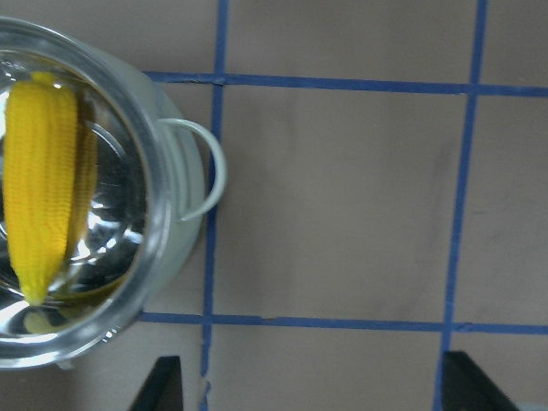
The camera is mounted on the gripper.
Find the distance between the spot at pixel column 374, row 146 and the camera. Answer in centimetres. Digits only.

41.1

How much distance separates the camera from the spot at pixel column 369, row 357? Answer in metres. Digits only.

0.438

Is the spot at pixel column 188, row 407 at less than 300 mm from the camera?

No.

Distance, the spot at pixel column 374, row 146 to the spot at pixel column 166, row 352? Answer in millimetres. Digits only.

293

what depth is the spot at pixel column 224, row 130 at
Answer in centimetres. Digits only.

41.0

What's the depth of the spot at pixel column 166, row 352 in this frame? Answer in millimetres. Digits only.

437

